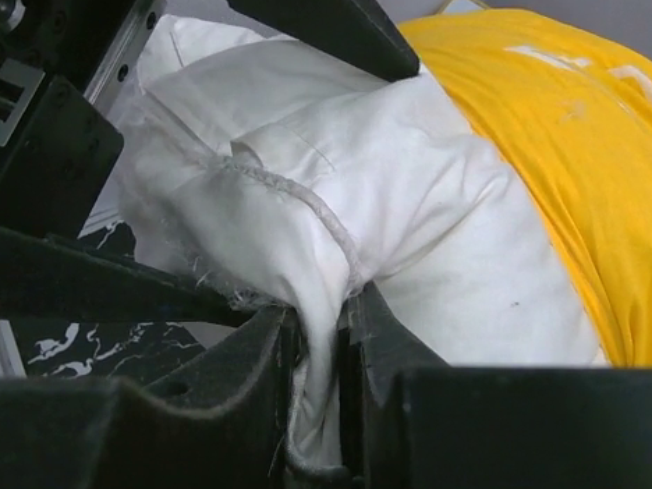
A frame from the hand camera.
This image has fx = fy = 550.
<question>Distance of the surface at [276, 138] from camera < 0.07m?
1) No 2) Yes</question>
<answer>1)</answer>
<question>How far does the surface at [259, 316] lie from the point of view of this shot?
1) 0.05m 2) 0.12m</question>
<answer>2)</answer>
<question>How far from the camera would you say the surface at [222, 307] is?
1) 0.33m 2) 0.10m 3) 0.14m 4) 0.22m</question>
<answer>3)</answer>
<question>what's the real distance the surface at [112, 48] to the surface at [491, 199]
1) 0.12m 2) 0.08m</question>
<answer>1)</answer>
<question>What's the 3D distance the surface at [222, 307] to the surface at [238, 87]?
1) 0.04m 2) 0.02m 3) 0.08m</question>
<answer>3)</answer>
